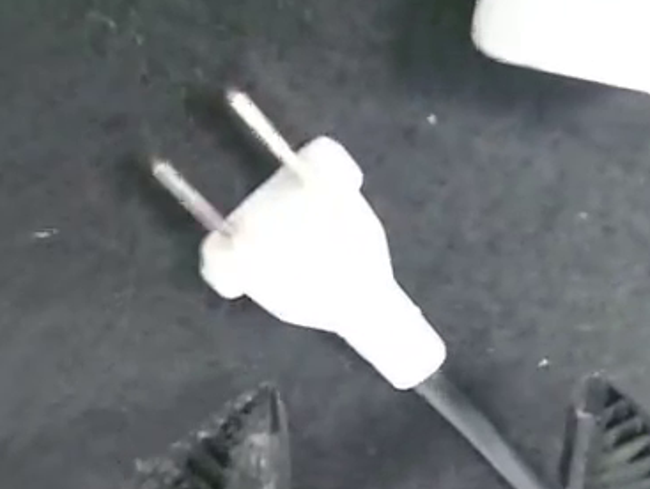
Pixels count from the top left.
The loose white two-prong plug at column 310, row 252 lies at roughly 0.11 meters from the camera.
The camera's distance to the spot at pixel column 80, row 110 comes out to 0.11 meters.
The camera's distance to the spot at pixel column 89, row 140 comes out to 0.11 meters.
distance from the loose white two-prong plug at column 310, row 252 to the spot at pixel column 116, row 245 is roughly 0.03 meters
In the real scene, the spot at pixel column 89, row 140 and the spot at pixel column 211, row 78 are separated by 0.02 meters, point to point.
Going straight from the spot at pixel column 404, row 328 to the spot at pixel column 98, row 87 covers 0.05 meters.
The vector from the spot at pixel column 91, row 415 to the spot at pixel column 80, row 110 has a length of 0.05 meters.
The range from the camera to the spot at pixel column 91, row 415 is 0.12 meters.
